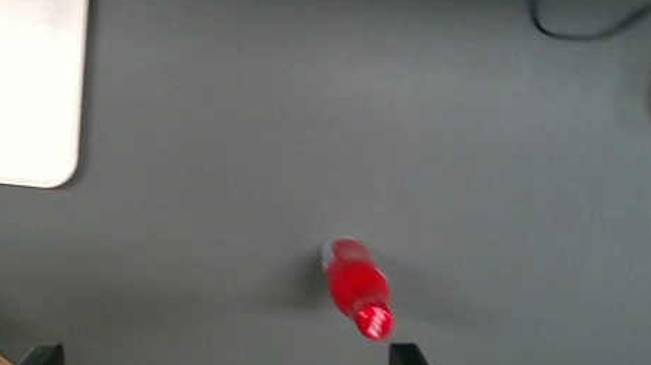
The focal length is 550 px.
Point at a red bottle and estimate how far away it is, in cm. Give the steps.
Position in the image: (360, 292)
Endpoints: (334, 302), (384, 277)
Apparent size = √((384 − 334)² + (302 − 277)²) = 56 px
Actual size ≈ 4.9 cm
Depth = focal length × actual size ÷ apparent size = 550 × 4.9 ÷ 56 = 48.1 cm
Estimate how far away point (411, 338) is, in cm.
61.7
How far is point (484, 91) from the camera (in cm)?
58.8
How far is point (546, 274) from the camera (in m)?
0.607
